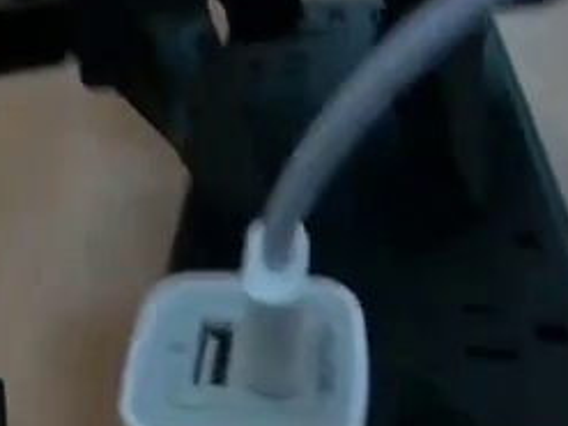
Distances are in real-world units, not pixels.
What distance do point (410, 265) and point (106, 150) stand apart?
136 millimetres

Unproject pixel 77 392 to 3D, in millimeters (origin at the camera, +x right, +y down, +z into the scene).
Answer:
(-53, 46, 183)

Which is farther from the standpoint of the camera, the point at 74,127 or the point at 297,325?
the point at 74,127

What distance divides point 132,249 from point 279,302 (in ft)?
0.470

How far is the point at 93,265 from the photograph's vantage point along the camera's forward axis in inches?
8.77

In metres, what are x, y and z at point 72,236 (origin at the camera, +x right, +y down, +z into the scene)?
(-0.069, 0.007, 0.234)

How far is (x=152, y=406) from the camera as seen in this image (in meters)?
0.096

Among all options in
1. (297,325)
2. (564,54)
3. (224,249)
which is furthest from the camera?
(564,54)

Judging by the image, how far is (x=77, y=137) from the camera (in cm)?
28.5

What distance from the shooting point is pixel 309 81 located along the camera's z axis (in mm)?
249

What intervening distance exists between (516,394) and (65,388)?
105mm

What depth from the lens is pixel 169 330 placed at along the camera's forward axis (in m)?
0.104

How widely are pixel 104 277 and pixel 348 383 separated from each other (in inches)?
5.26

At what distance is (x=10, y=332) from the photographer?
200 mm

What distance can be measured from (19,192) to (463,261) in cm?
15.3

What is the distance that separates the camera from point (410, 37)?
0.099 metres

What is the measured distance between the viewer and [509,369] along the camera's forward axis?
6.29 inches

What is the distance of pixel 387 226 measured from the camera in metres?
0.197

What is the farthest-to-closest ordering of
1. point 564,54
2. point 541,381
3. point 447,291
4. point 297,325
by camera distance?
point 564,54, point 447,291, point 541,381, point 297,325

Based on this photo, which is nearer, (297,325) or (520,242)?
(297,325)

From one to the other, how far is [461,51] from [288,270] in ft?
0.428

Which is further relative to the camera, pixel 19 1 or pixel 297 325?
pixel 19 1

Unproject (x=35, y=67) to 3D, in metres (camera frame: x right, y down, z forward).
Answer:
(-0.067, -0.040, 0.197)
